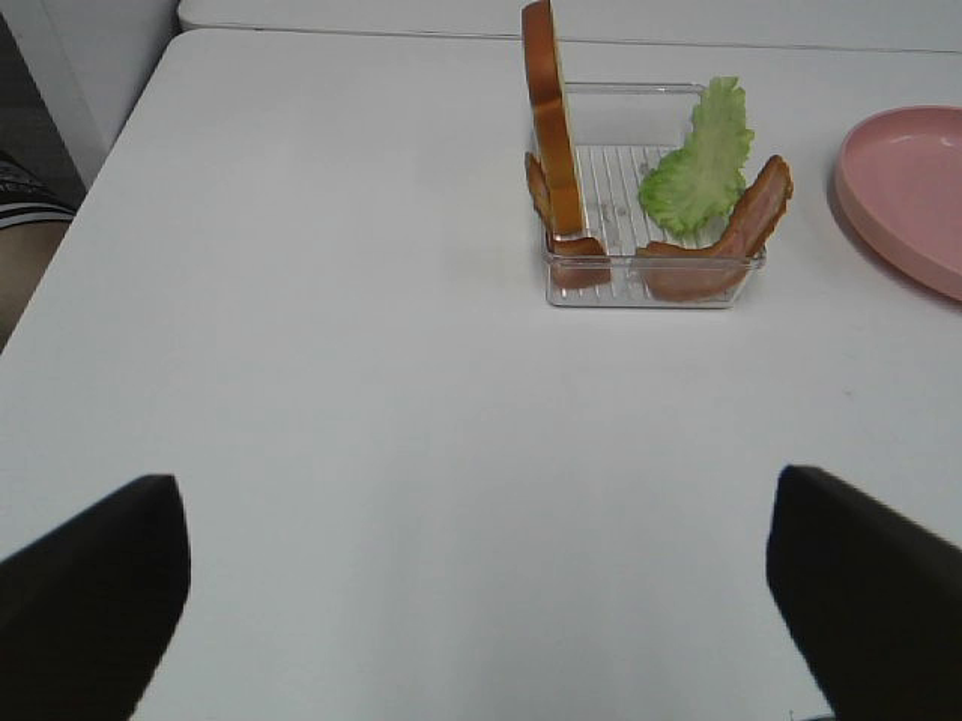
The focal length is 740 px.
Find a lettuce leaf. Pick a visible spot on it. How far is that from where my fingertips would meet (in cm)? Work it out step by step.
Where the fingertips would meet: pixel (477, 521), depth ≈ 12.1 cm
Lettuce leaf: pixel (696, 184), depth ≈ 52.1 cm
Ahead = object depth - fingertip depth = 52.1 - 12.1 = 40.0 cm
Right of the fingertips ≈ 15.3 cm
Down from the fingertips ≈ -13.2 cm
Straight-line distance = sqrt(ahead^2 + right^2 + down^2) = sqrt(40.0^2 + 15.3^2 + (-13.2)^2) = 44.8 cm
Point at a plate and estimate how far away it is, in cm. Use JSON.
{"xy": [899, 158], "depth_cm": 57.9}
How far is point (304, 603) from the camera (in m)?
0.354
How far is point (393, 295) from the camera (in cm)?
48.3
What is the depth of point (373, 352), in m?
0.453
